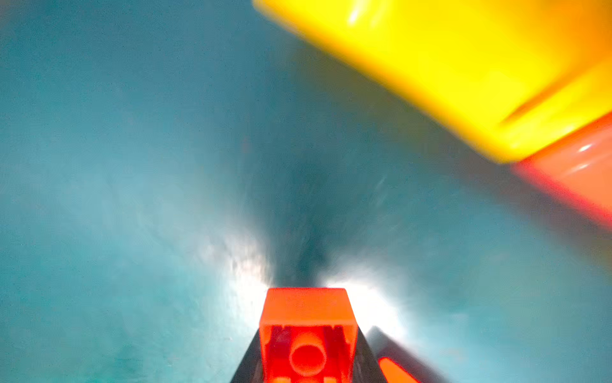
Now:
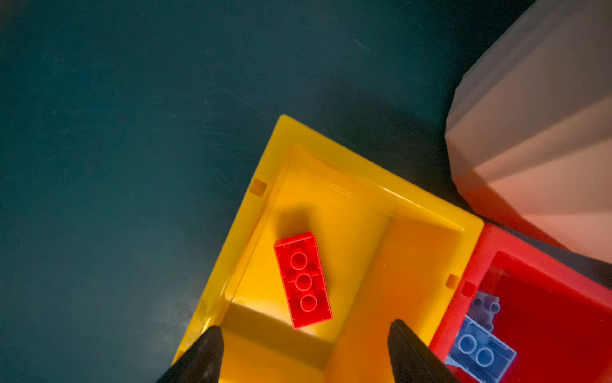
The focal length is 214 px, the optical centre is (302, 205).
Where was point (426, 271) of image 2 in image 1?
out of view
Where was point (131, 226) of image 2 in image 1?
out of view
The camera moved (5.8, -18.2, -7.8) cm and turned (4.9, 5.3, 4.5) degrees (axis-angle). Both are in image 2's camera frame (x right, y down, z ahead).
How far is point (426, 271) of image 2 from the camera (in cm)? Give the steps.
Same point in image 1: out of view, so can't triangulate
Depth ≈ 12.5 cm
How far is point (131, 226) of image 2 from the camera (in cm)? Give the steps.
Same point in image 1: out of view, so can't triangulate
Depth ≈ 17.5 cm
